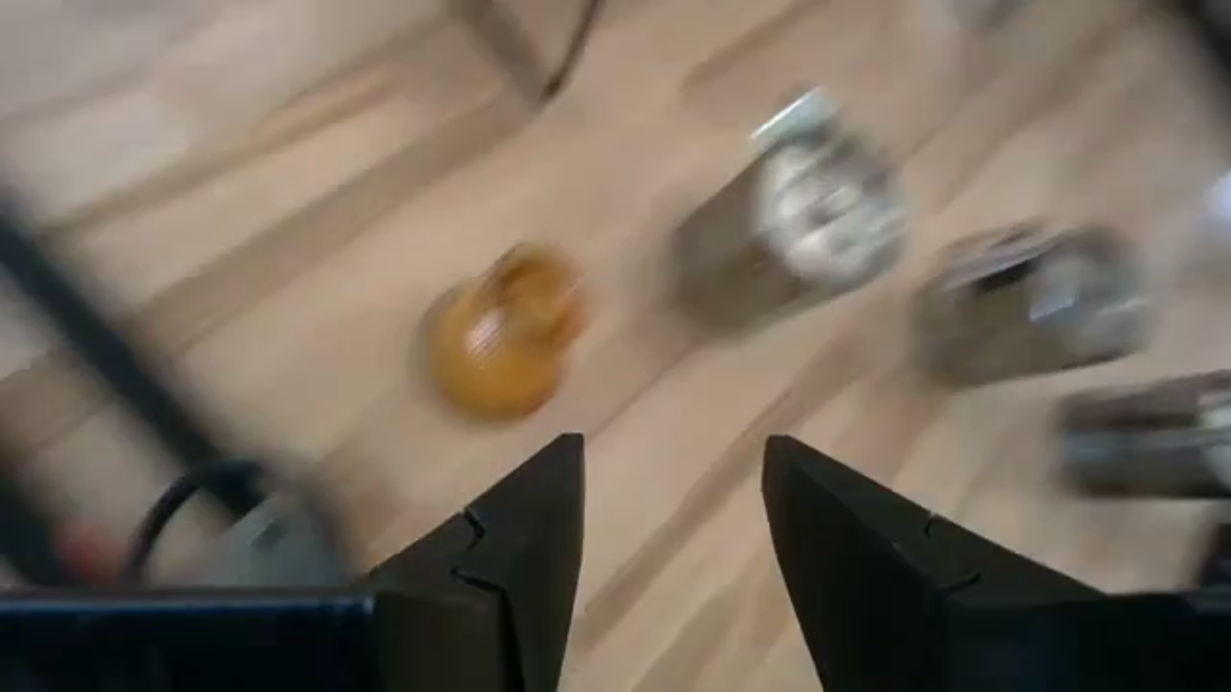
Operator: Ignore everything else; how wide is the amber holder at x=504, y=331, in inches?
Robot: It measures about 2.6 inches.
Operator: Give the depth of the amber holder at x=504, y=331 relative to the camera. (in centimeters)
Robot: That's 22.8 centimeters.
